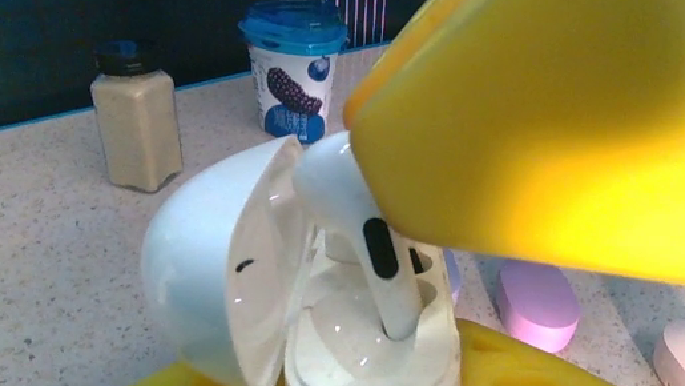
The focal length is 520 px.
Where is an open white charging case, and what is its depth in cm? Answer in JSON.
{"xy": [373, 381], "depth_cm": 5.8}
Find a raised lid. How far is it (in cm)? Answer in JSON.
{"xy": [214, 261], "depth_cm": 5.9}
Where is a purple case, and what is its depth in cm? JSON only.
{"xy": [539, 301], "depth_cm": 28.4}
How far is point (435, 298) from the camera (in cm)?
6.8
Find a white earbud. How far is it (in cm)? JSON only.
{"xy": [375, 242], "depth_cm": 6.1}
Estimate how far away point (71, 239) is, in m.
0.338
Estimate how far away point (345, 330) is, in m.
0.064
